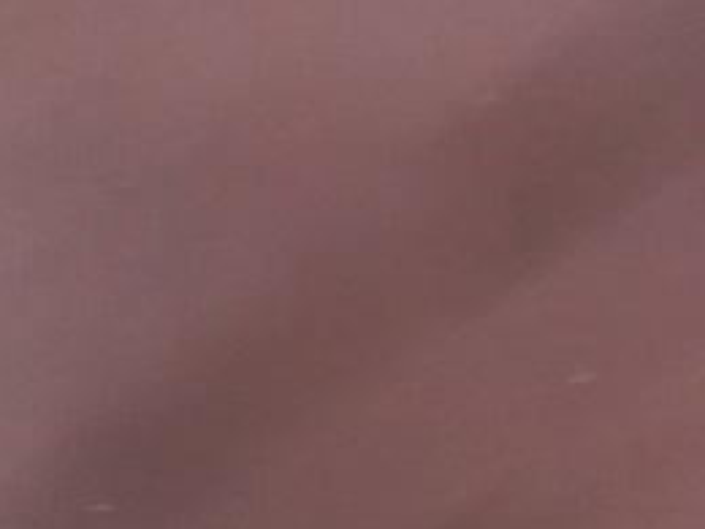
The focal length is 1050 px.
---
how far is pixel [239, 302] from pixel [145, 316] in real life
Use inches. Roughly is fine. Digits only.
1
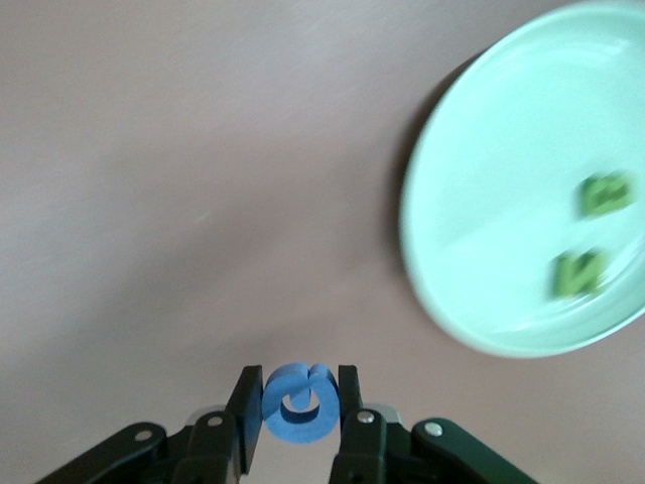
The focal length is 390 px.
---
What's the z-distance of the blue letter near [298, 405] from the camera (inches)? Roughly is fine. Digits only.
6
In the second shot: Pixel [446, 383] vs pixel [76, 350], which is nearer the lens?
pixel [76, 350]
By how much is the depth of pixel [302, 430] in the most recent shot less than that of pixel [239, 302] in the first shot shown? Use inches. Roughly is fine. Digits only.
4
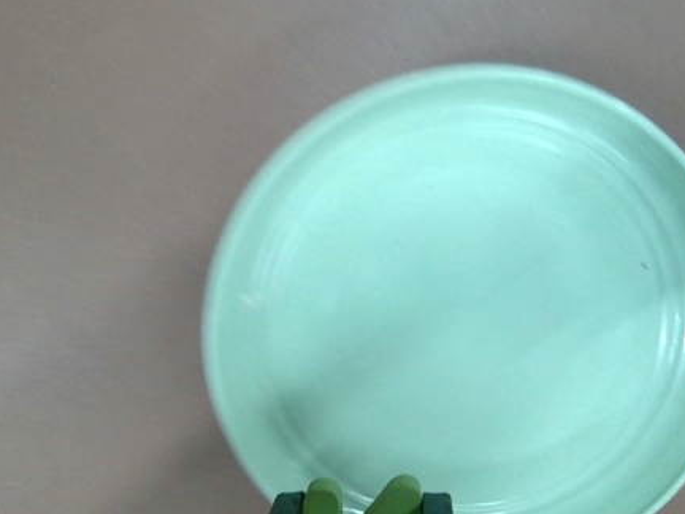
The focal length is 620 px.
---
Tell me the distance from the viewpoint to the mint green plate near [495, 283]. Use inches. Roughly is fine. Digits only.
9
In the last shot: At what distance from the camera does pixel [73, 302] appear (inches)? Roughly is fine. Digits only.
10
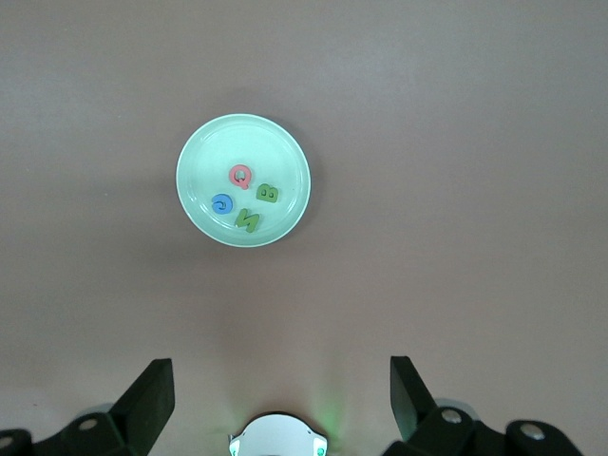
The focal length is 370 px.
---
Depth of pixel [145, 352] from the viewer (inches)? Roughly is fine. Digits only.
26
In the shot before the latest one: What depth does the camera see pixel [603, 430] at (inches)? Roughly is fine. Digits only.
10
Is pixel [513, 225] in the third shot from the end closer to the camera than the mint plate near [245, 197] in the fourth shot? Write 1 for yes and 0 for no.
1
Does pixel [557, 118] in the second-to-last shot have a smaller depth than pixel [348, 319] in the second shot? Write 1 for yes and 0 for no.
1
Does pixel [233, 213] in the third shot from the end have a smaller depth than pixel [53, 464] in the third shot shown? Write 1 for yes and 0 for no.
1
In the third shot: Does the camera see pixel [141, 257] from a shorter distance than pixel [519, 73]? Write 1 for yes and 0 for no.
0
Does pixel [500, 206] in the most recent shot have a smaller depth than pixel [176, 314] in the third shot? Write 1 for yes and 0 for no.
0
